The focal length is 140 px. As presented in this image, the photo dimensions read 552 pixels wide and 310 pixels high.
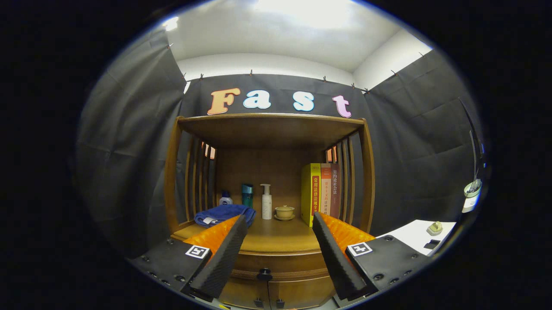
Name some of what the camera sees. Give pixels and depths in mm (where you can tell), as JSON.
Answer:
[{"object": "saucer", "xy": [284, 218], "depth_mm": 563}, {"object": "small dark-capped white jar", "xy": [225, 198], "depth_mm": 591}, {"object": "white pump bottle", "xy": [266, 201], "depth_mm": 607}, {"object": "wooden cabinet", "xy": [269, 172], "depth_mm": 681}, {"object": "white table", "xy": [414, 234]}, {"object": "drawer knob", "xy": [265, 274]}]

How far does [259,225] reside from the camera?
499 mm

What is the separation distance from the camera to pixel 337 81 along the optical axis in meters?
1.754

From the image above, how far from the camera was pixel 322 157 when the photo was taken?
28.04 inches

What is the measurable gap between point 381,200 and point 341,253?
1.511 meters

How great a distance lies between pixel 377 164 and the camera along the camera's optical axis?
126.4cm

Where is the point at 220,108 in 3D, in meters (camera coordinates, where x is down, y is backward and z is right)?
(-0.584, -1.210, -0.586)

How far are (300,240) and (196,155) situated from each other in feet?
1.642

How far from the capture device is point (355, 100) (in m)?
1.518

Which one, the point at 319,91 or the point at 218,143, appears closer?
the point at 218,143

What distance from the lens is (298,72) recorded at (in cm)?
168.8

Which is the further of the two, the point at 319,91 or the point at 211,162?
the point at 319,91

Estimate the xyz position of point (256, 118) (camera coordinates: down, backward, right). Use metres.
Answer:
(-0.131, -0.366, -0.066)

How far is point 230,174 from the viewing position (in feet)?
2.192

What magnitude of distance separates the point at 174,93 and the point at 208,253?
1.571 meters

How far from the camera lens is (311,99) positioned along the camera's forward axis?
1468mm

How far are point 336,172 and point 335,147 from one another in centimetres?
14.6

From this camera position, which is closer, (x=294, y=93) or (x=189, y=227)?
(x=189, y=227)
